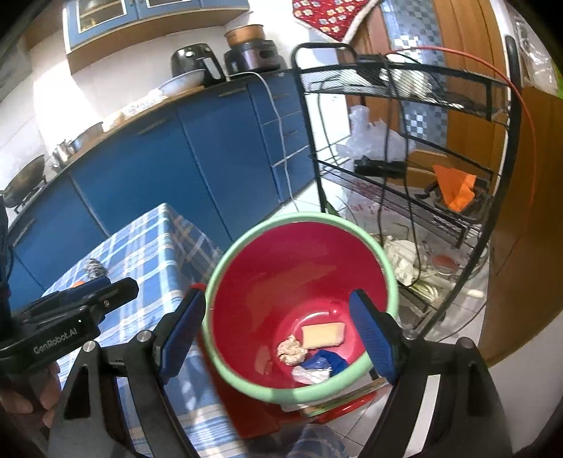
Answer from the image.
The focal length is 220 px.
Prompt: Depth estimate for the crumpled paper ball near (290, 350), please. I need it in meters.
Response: 0.383m

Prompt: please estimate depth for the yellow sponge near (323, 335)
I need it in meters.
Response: 0.400m

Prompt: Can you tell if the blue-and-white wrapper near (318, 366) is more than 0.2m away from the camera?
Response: yes

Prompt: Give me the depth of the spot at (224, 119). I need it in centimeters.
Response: 83.2cm

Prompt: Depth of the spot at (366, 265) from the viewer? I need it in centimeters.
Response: 27.6cm

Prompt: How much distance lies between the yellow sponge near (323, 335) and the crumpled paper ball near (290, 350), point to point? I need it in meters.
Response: 0.073m

